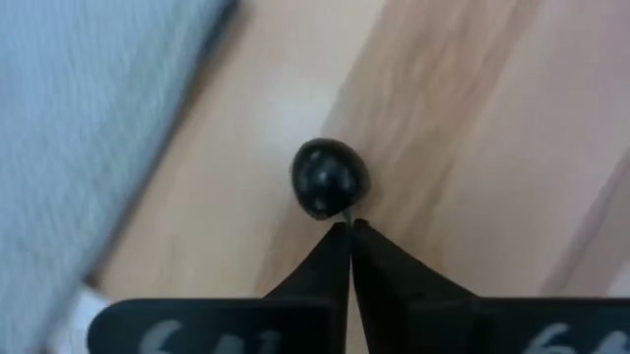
Of the two, pixel 87,251 and pixel 443,137, which is closest to the camera?
Answer: pixel 443,137
What is the depth value of pixel 548,204?
Answer: ~9.9 centimeters
What distance is pixel 126,295 from the camera at?
Answer: ~13.0 centimeters
Is it pixel 82,253 or pixel 597,62 that's closer to the camera?
Answer: pixel 597,62
Estimate depth: pixel 386,61.
Answer: ~10.8 centimeters
Between pixel 597,62 and pixel 443,137, how far is it?
Answer: ~4.9 centimeters
Q: distance between pixel 87,251 and pixel 82,253?
Answer: ~0.2 centimeters
Please compute the straight-line distance between pixel 126,295 and pixel 548,204.
Answer: ~16.0 centimeters
